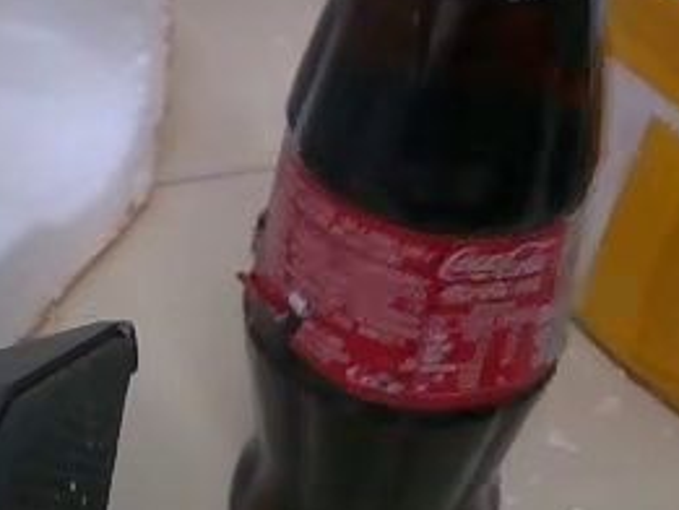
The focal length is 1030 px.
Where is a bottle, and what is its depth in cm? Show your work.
Location: (407, 274)
Opposite edges: (288, 111), (586, 186)
Size in pixels = sqrt((586 - 288)^2 + (186 - 111)^2) = 307 px
True size: about 4.9 cm
Depth = focal length * true size / size in pixels = 1030 * 4.9 / 307 = 16.4 cm
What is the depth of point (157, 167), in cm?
33.0
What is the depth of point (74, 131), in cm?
26.0
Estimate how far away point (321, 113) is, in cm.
15.8
